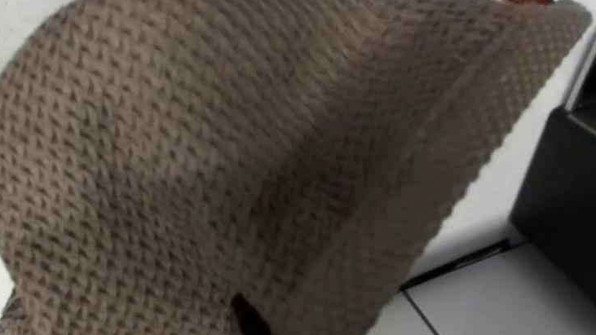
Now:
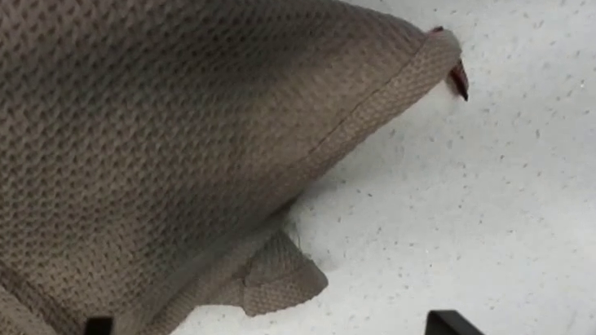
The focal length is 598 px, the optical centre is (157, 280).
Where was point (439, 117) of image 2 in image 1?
out of view
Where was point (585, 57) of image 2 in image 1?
out of view
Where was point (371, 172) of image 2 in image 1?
out of view
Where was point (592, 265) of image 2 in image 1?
out of view
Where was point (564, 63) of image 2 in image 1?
out of view
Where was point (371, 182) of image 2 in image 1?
out of view
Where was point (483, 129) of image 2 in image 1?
out of view
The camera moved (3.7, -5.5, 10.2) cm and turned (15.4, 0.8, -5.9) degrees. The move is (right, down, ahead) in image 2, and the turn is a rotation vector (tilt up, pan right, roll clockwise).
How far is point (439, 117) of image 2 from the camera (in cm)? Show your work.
In image 1: out of view, so can't triangulate
Depth by eye ≈ 28.8 cm
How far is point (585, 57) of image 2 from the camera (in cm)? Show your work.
In image 1: out of view, so can't triangulate
Depth by eye ≈ 28.8 cm
